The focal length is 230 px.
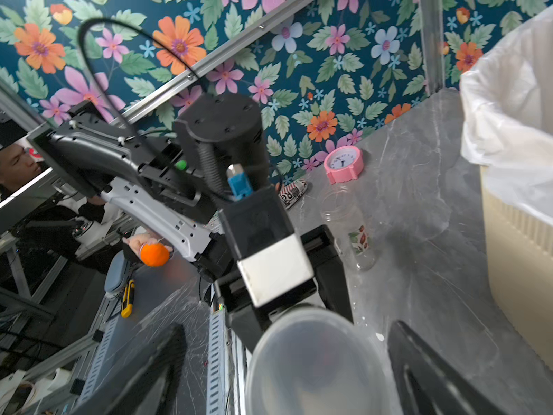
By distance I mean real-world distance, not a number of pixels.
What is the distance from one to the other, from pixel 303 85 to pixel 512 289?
0.62 meters

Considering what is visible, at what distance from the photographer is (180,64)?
1.866 feet

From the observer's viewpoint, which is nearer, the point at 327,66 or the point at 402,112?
the point at 327,66

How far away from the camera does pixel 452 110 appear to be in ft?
2.10

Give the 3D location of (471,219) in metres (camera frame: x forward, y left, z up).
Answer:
(0.421, -0.358, -0.021)

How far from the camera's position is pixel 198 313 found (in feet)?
1.90

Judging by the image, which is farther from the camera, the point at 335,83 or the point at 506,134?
the point at 335,83

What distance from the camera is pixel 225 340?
491 mm

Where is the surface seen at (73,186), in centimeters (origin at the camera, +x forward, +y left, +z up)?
(36.5, 31.6, 3.1)

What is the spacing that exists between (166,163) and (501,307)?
0.47m

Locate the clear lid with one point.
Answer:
(314, 362)

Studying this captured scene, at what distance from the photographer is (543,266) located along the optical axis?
0.614ft

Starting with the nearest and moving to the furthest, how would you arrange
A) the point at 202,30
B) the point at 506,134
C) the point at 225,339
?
1. the point at 506,134
2. the point at 225,339
3. the point at 202,30

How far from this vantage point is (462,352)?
0.31 metres

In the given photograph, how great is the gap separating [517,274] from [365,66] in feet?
2.11

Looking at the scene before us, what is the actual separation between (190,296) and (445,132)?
0.79m

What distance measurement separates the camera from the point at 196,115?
0.603 ft

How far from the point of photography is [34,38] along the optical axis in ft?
1.61
